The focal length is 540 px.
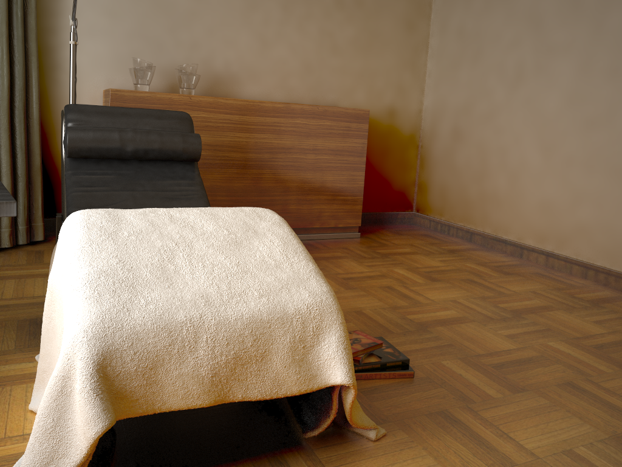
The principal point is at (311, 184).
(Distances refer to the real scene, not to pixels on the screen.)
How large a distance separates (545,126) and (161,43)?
8.12ft

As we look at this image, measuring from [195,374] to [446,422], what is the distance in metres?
0.75

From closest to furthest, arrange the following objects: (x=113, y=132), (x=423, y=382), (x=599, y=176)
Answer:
(x=423, y=382)
(x=113, y=132)
(x=599, y=176)

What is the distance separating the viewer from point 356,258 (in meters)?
3.19

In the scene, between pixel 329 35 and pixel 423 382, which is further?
pixel 329 35

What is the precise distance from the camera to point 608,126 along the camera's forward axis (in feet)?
9.70

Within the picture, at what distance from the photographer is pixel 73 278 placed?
3.87 feet

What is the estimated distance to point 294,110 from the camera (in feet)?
11.2

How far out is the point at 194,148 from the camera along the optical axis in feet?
7.90

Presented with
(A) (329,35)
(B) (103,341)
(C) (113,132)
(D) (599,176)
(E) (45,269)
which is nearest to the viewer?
(B) (103,341)

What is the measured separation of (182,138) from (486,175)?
7.47 feet

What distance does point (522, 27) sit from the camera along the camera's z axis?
3.49m

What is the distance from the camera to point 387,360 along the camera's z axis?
173cm

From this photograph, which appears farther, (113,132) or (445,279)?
(445,279)

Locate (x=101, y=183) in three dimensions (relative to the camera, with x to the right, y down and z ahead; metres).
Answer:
(-0.86, -0.01, 2.21)

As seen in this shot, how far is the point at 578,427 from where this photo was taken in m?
1.48

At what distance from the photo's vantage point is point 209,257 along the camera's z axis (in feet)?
4.35

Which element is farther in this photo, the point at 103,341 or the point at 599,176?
the point at 599,176

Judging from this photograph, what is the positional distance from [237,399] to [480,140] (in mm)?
3109

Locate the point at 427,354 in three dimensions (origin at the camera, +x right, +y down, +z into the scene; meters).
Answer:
(0.41, 0.60, 1.89)

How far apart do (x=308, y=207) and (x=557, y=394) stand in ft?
6.94

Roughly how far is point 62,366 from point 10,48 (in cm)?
235

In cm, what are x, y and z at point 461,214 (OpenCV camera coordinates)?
(112, 22, 399)
